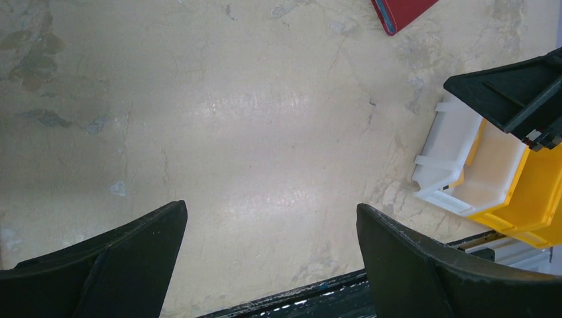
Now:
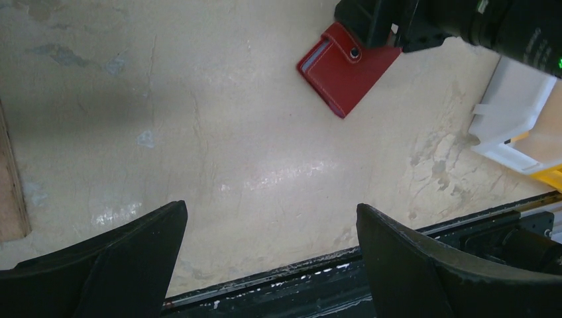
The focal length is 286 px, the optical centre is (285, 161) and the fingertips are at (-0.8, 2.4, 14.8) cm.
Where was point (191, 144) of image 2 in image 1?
[160, 192]
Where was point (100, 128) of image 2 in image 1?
[77, 179]
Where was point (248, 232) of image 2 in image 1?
[210, 271]
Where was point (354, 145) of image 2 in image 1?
[308, 192]
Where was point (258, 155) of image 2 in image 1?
[220, 201]
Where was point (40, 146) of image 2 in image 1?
[19, 196]
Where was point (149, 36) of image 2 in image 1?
[126, 101]
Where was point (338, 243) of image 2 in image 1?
[296, 281]
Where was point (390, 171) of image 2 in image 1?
[342, 215]
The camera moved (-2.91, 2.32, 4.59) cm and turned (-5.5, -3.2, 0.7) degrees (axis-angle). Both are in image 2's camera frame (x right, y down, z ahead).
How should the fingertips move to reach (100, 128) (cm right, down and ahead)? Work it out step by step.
Same point in image 1: (77, 179)
Lens distortion: small
Without the rotation = (77, 179) rotated by (5.5, 3.2, -0.7) degrees = (101, 154)
Disparity in y = 154 − 128 = 26 px
Pixels from centre = 154 − 161 = -7 px
Depth = (focal length × move down − pixels from centre × move ahead) / disparity = (286 × 2.32 − (-7) × 4.59) / 26 = (663.52 − (-32.13)) / 26 = 695.65 / 26 = 26.8 cm
Right of the camera ≈ -17.6 cm
Down from the camera ≈ -3.2 cm
From the fingertips = (right, down, depth) − fingertips = (-17.6, -3.2, 26.8) − (-0.8, 2.4, 14.8) = (-16.8, -5.6, 12.0) cm
Between the fingers? no
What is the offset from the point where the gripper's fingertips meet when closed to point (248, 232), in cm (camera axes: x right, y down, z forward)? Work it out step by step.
Same point in image 1: (210, 271)
Lens distortion: small
Without the rotation = (210, 271) rotated by (5.5, 3.2, -0.7) degrees = (230, 240)
Disparity in x = 230 − 248 = -18 px
Pixels from centre = 230 − 285 = -55 px
Depth = (focal length × move right − pixels from centre × move ahead) / disparity = (286 × (-2.91) − (-55) × 4.59) / (-18) = (-832.26 − (-252.45)) / (-18) = -579.81 / (-18) = 32.2 cm
Right of the camera = (x − centre x) × depth / focal length = (248 − 285) × 32.2 / 286 = -4.2 cm
Down from the camera = (y − centre y) × depth / focal length = (232 − 161) × 32.2 / 286 = 8.0 cm
From the fingertips = (right, down, depth) − fingertips = (-4.2, 8.0, 32.2) − (-0.8, 2.4, 14.8) = (-3.4, 5.6, 17.4) cm
Between the fingers? no
